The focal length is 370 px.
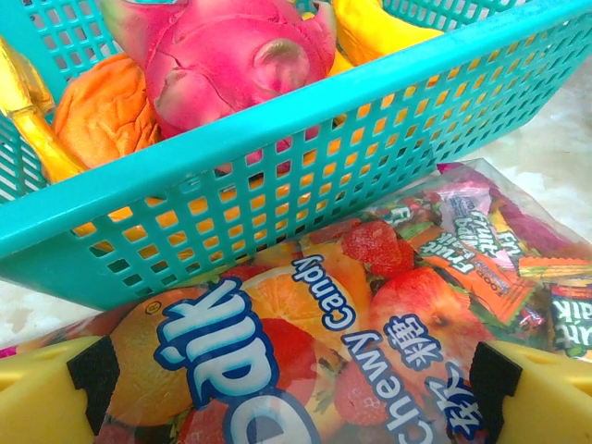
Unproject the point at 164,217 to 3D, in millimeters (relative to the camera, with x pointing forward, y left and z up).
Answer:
(108, 37, 2)

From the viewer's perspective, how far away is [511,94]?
0.179 m

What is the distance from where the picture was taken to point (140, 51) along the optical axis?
197 mm

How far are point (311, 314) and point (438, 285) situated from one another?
0.145ft

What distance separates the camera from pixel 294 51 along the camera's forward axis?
0.523 ft

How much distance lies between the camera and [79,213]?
0.261 ft

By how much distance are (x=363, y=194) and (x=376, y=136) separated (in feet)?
0.142

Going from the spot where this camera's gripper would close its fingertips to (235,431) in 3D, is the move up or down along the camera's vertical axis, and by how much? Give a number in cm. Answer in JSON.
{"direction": "down", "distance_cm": 2.0}

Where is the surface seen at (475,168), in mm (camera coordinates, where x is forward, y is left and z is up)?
(184, -95, 29)

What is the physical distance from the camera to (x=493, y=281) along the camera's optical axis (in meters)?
0.132

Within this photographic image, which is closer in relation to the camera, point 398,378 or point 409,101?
point 398,378

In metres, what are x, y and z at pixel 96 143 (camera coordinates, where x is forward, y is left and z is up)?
(0.175, 0.094, 0.039)

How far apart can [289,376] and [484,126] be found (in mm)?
170

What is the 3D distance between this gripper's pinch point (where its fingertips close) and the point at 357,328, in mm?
27

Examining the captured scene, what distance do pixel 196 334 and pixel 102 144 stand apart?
0.113 metres

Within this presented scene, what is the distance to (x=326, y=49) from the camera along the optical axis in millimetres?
199

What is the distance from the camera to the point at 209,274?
14.1 centimetres

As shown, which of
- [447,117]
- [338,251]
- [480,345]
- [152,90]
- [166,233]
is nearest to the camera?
[480,345]

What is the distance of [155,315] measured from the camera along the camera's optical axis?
0.127 m

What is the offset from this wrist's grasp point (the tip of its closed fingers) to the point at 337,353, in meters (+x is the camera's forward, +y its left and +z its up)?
(0.012, -0.013, -0.003)

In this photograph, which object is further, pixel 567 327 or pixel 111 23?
pixel 111 23

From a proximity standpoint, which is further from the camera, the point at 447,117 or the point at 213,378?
the point at 447,117

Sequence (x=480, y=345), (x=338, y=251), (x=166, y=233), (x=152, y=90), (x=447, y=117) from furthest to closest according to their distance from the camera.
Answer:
(x=152, y=90) → (x=447, y=117) → (x=338, y=251) → (x=166, y=233) → (x=480, y=345)

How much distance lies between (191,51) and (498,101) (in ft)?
0.483

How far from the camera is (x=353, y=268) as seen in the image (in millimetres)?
128

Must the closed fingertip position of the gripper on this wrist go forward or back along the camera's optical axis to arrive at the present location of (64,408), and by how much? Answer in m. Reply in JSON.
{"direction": "back", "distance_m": 0.018}

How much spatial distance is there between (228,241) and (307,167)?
41mm
